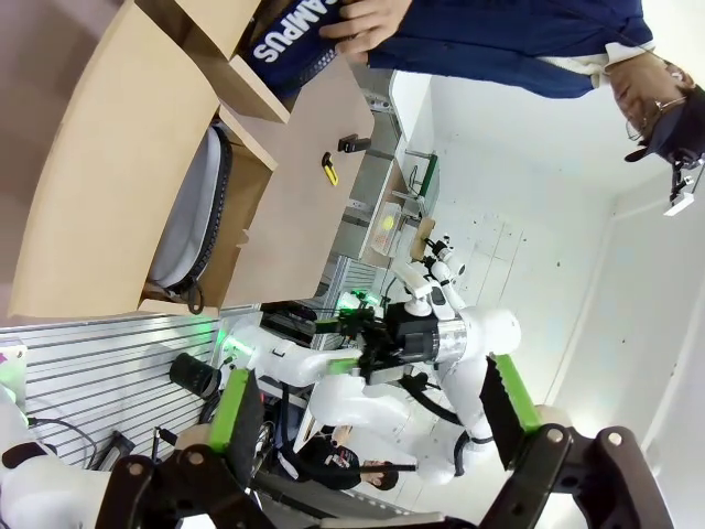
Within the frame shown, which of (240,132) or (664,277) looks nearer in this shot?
(240,132)

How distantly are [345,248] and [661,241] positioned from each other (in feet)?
7.824

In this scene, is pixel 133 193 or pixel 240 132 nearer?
pixel 133 193

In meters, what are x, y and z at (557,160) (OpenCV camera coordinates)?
(1.909, -1.024, 3.289)

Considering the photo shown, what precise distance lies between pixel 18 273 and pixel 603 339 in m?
3.486

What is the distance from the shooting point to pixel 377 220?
203.9 centimetres

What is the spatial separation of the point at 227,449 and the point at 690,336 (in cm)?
261.0

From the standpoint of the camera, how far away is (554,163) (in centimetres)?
337.7

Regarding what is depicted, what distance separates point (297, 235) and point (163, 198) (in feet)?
1.953

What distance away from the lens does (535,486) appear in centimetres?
7.7

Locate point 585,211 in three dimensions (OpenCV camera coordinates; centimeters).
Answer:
(229.4, -58.6, 345.4)

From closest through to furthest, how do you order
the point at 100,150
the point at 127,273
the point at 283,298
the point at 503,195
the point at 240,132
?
1. the point at 100,150
2. the point at 127,273
3. the point at 240,132
4. the point at 283,298
5. the point at 503,195

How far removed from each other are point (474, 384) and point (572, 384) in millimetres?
3026

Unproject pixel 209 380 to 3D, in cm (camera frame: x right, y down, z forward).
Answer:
(-33.9, 26.2, 88.6)

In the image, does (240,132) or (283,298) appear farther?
(283,298)

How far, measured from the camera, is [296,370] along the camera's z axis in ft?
3.387

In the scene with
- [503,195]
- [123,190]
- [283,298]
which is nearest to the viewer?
[123,190]

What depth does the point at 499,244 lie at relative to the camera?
364.5 cm

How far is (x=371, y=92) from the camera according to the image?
1.397 meters

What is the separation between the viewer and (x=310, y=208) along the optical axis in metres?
0.968

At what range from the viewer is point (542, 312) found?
137.53 inches

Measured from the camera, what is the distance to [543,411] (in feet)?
0.344

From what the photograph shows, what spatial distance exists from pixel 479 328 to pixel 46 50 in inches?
26.29
